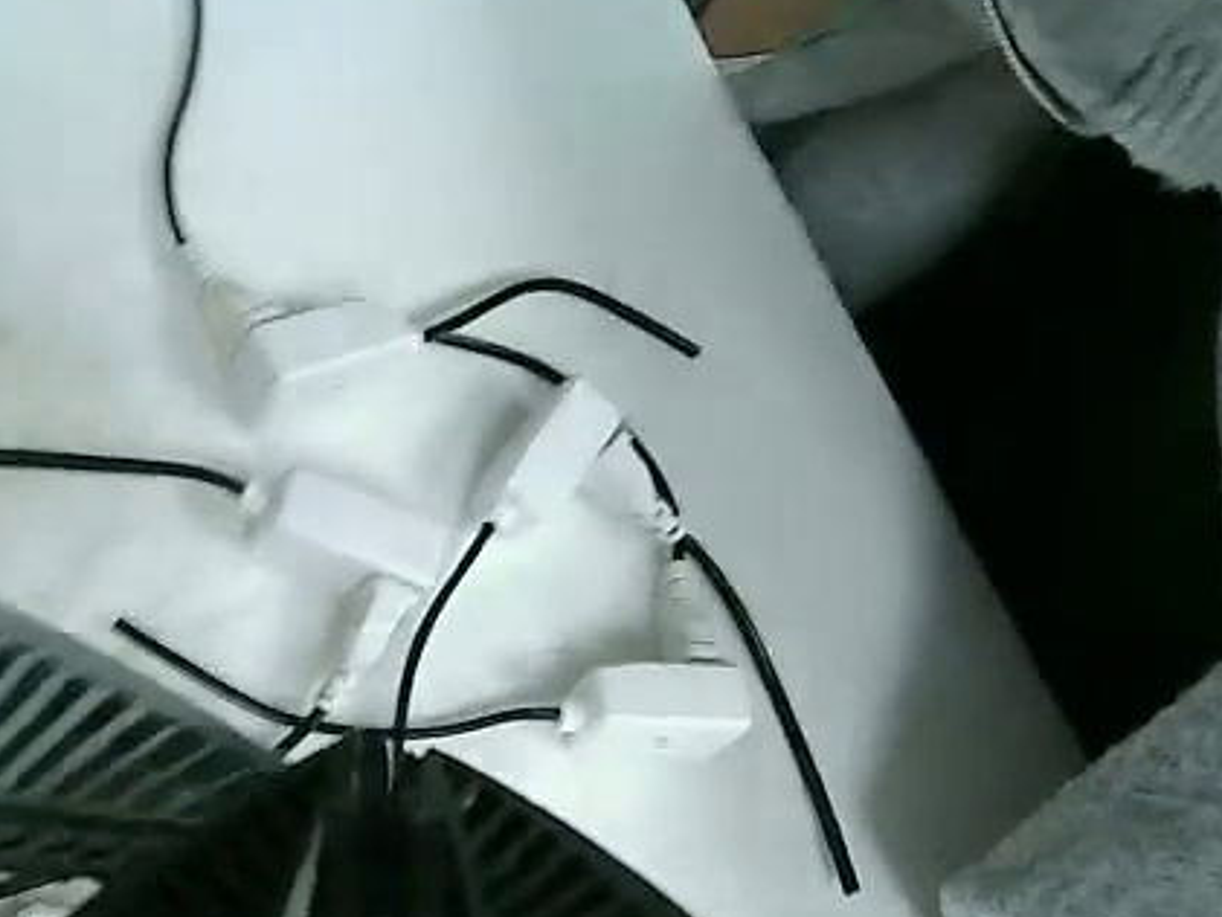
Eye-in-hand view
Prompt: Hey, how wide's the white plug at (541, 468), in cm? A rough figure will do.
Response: 2

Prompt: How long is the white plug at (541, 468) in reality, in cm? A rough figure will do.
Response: 5

